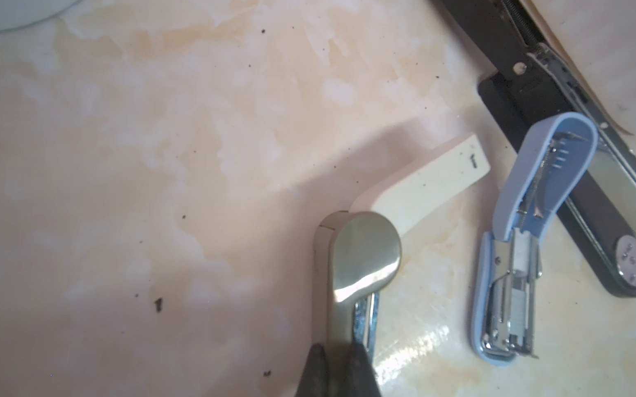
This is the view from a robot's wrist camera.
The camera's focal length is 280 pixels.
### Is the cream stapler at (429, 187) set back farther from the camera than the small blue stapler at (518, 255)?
No.

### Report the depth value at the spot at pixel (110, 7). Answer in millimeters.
121 mm.

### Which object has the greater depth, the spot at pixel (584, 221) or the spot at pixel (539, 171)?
The spot at pixel (584, 221).

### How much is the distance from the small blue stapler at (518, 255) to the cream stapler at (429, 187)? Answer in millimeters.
69 mm.

